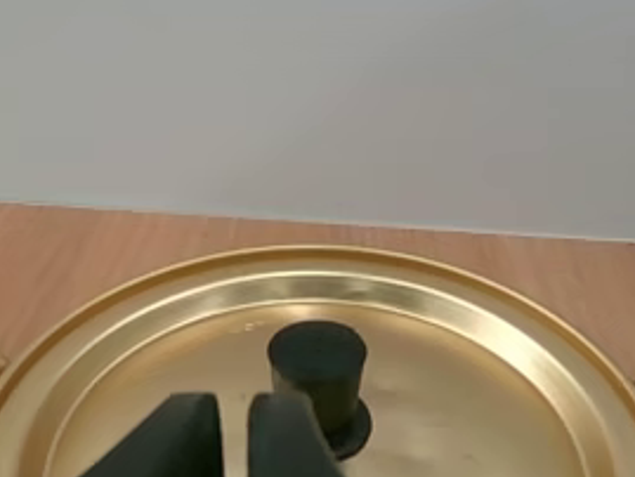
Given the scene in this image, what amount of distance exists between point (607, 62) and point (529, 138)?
4.8 centimetres

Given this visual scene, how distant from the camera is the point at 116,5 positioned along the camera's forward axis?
1.308 feet

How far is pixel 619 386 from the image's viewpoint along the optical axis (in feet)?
0.792

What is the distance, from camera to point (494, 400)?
0.245 m

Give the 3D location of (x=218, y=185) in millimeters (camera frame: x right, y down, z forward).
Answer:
(-48, -26, 445)

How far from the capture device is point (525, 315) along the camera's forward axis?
0.888ft

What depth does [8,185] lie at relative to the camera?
45.7 centimetres

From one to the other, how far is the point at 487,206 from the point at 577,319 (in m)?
0.077

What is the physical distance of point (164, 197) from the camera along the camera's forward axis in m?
0.452

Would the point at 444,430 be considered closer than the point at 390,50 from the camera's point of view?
Yes

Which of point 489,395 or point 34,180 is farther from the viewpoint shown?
point 34,180

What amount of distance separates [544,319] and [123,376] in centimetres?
12.1

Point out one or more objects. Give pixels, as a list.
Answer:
- knob (322, 381)

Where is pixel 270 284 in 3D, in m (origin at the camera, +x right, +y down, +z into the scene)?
(-0.014, 0.014, 0.279)

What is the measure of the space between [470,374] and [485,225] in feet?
0.648

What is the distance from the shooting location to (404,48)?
0.398m

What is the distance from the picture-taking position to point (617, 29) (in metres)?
0.385
